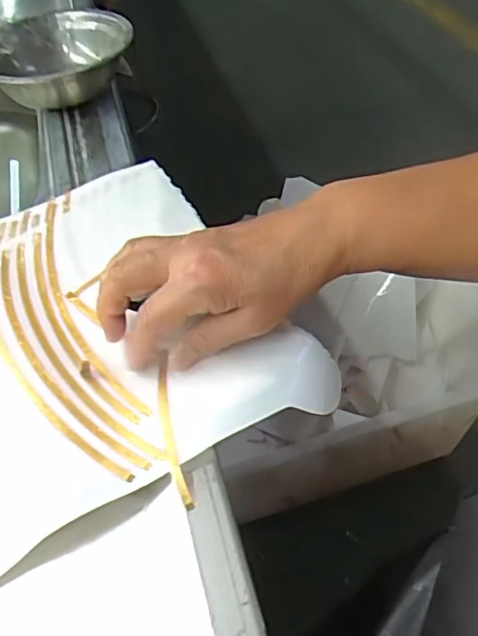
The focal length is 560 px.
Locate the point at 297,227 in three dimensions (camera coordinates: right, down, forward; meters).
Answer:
(0.033, -0.050, 0.319)

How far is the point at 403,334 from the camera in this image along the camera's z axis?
2.992 ft

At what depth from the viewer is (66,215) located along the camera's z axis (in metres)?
0.460

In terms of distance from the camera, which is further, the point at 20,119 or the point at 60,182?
the point at 20,119

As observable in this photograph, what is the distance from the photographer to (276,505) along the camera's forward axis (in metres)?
0.990

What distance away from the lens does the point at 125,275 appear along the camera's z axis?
0.321m

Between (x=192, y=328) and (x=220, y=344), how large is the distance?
19mm

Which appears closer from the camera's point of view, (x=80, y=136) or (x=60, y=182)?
(x=60, y=182)

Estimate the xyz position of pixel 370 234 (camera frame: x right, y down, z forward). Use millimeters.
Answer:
(71, -45, 309)

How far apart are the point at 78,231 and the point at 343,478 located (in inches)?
28.02

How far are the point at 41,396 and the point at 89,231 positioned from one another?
157 millimetres

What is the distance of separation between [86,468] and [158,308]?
0.319ft

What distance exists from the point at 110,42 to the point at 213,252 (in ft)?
1.448

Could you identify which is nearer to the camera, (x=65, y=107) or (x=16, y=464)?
(x=16, y=464)

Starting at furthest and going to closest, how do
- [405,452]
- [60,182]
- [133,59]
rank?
[133,59], [405,452], [60,182]

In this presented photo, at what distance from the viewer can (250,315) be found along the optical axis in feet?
1.034

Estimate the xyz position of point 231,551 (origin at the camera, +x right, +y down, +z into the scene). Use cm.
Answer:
(-0.3, 11.6, 27.2)

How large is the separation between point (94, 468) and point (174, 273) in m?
0.117

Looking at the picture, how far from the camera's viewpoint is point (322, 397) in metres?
0.330

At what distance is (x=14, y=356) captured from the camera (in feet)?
1.189

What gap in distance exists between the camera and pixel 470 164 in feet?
1.069

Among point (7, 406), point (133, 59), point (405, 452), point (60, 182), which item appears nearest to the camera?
point (7, 406)

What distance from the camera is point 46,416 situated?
330 mm
